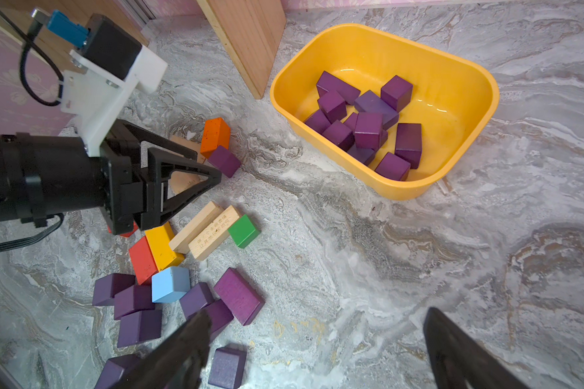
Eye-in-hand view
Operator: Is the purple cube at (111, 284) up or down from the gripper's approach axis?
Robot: down
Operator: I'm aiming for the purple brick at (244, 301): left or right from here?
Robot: left
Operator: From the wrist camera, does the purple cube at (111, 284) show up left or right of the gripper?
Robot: left
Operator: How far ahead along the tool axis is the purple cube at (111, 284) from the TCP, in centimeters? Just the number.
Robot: 14.3
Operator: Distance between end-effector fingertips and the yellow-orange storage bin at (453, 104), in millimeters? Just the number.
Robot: 297
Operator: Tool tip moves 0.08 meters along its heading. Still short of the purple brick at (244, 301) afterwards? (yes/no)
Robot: yes
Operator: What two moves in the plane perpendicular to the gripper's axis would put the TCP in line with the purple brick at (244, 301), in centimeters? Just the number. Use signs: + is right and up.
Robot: [-8.0, -12.6]
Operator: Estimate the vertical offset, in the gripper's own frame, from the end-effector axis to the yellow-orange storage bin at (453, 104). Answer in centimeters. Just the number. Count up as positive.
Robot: 5.8
